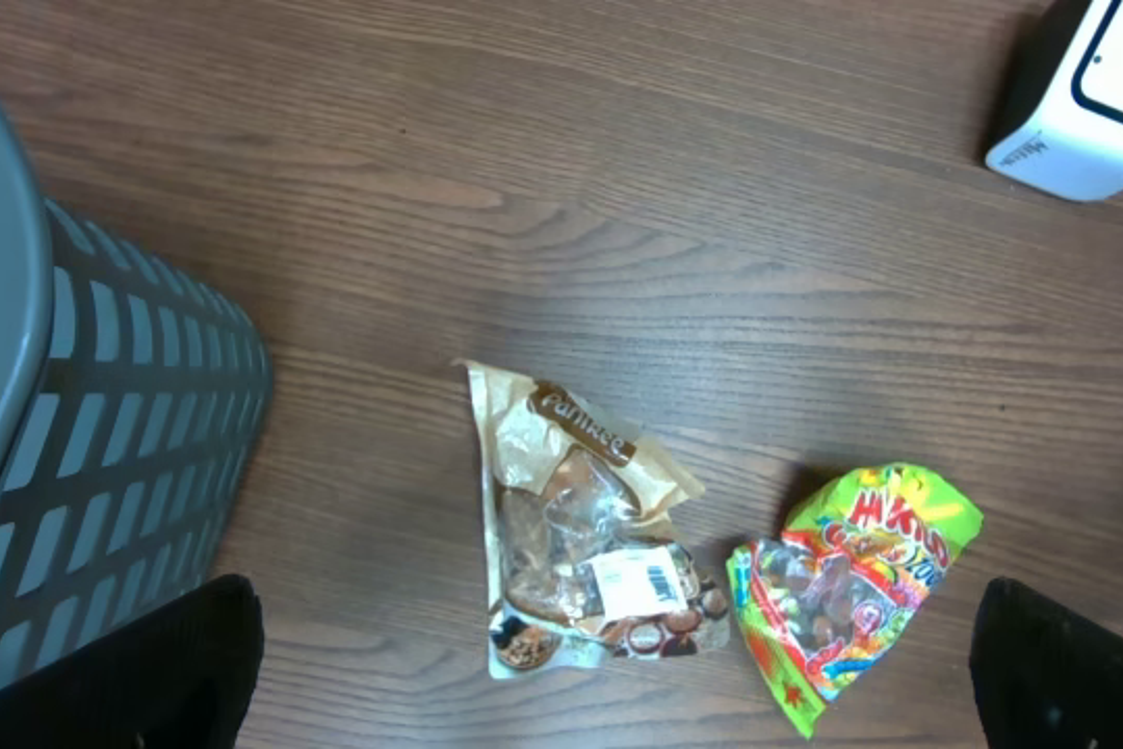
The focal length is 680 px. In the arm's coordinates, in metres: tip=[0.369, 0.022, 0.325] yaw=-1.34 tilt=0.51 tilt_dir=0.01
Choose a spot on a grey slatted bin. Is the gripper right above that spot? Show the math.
Grey slatted bin: pixel (109, 375)
Spot straight below the gripper: (543, 453)
Offset right in the picture ~ -0.145 m
Offset up in the picture ~ 0.038 m
Picture right, in the arm's axes = (cos(yaw), sin(yaw)) = (cos(-1.34), sin(-1.34)) = (0.229, -0.973)
Picture up, in the arm's axes = (-sin(yaw), cos(yaw)) = (0.973, 0.229)
Move = offset right * picture right + offset up * picture up = -0.145 * (0.229, -0.973) + 0.038 * (0.973, 0.229) = (0.004, 0.150) m
Goal = tip + move = (0.369, 0.022) + (0.004, 0.150) = (0.373, 0.172) m
Distance to move = sqrt(0.004**2 + 0.150**2) = 0.150 m
Lined up (within 0.02 m)? 0.150 >= 0.02, so no
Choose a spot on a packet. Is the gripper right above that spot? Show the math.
Packet: pixel (834, 583)
Spot straight below the gripper: (543, 453)
Offset right in the picture ~ 0.172 m
Offset up in the picture ~ -0.075 m
Picture right, in the arm's axes = (cos(yaw), sin(yaw)) = (cos(-1.34), sin(-1.34)) = (0.229, -0.973)
Picture up, in the arm's axes = (-sin(yaw), cos(yaw)) = (0.973, 0.229)
Move = offset right * picture right + offset up * picture up = 0.172 * (0.229, -0.973) + (-0.075) * (0.973, 0.229) = (-0.034, -0.185) m
Goal = tip + move = (0.369, 0.022) + (-0.034, -0.185) = (0.335, -0.163) m
Distance to move = sqrt((-0.034)**2 + (-0.185)**2) = 0.188 m
Lined up (within 0.02 m)? 0.188 >= 0.02, so no
